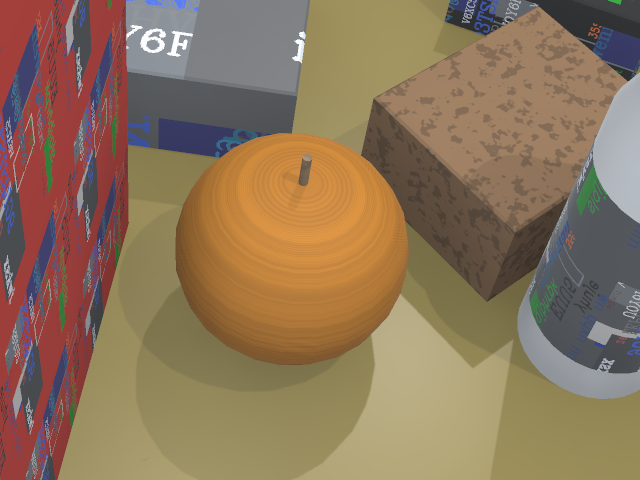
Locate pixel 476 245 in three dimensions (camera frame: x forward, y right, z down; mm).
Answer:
(370, 46, 2)

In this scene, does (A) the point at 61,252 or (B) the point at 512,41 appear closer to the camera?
(A) the point at 61,252

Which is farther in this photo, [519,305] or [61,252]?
[519,305]

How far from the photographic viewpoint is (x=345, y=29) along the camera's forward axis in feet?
1.456

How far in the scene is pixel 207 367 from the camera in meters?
0.357

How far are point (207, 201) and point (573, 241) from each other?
0.097 meters

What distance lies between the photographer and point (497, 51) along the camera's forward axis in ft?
1.288

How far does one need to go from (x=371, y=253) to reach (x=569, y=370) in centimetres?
7.6

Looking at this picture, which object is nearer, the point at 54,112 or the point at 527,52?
the point at 54,112

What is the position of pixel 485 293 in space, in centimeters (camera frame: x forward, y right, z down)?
(37.9, 5.0, 1.6)

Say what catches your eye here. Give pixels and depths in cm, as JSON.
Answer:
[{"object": "box", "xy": [492, 145], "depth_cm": 36.9}]

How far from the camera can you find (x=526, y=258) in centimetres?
37.7

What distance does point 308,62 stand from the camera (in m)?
0.432

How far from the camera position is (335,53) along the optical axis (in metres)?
0.436

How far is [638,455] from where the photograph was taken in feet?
1.170

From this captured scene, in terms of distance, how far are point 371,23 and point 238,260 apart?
157mm

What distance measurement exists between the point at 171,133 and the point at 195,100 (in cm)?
1.8

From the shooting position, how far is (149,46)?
0.379 m
